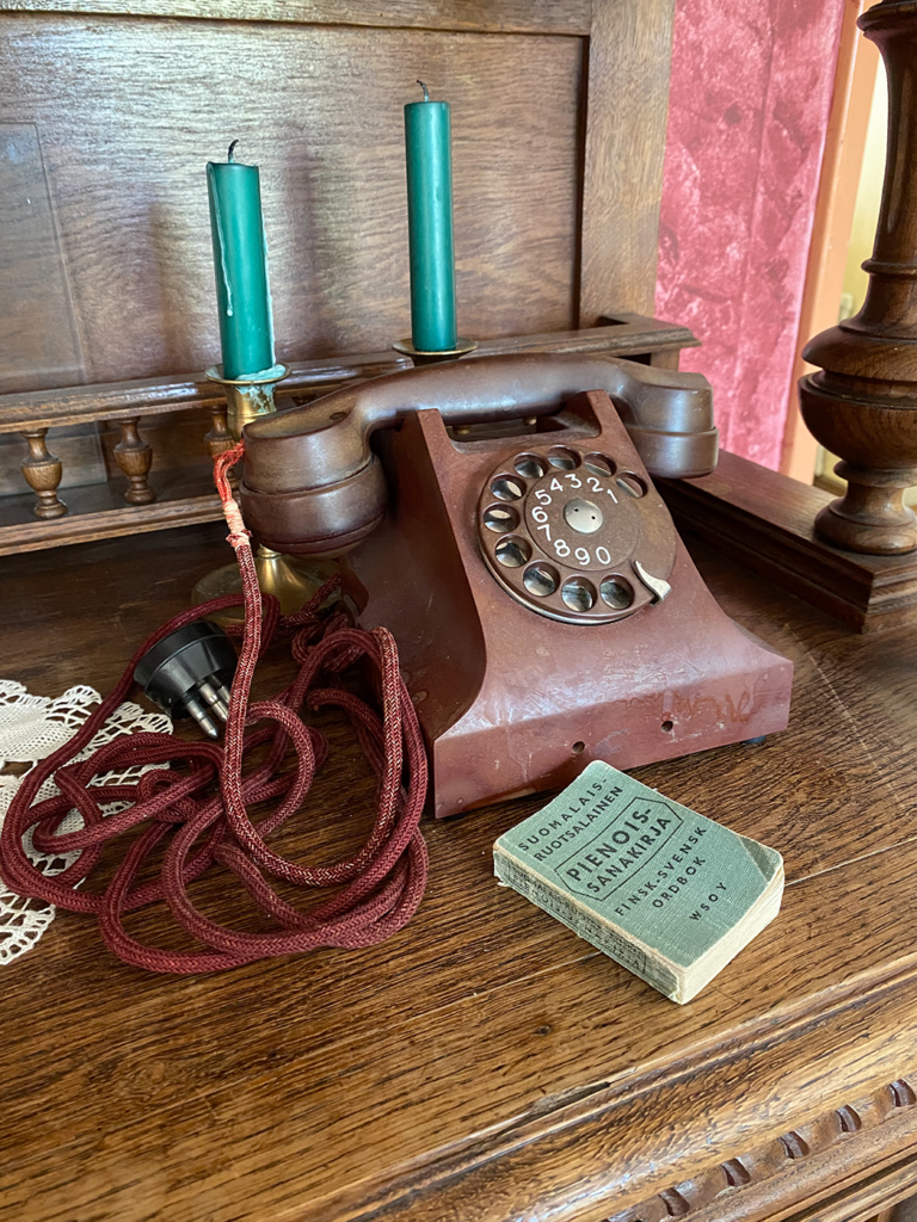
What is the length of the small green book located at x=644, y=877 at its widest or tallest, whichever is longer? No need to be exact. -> 10 centimetres.
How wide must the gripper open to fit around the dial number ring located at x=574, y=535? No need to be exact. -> It's about 7 centimetres across.
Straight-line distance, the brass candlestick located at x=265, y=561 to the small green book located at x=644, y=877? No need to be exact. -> It's about 30 centimetres.
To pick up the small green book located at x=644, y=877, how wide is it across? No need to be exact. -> About 6 centimetres across.
